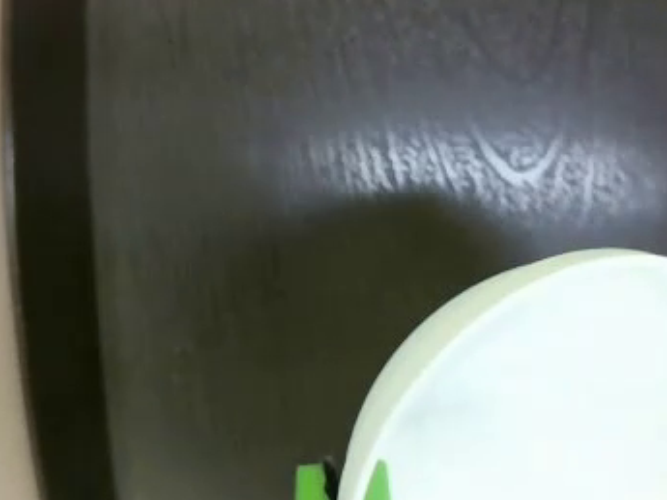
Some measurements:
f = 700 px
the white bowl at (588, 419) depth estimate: 15.1 centimetres.
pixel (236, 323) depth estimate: 21.5 centimetres.
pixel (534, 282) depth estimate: 12.9 centimetres.
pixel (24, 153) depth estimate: 19.1 centimetres.
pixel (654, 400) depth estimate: 15.0 centimetres.
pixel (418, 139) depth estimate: 21.6 centimetres.
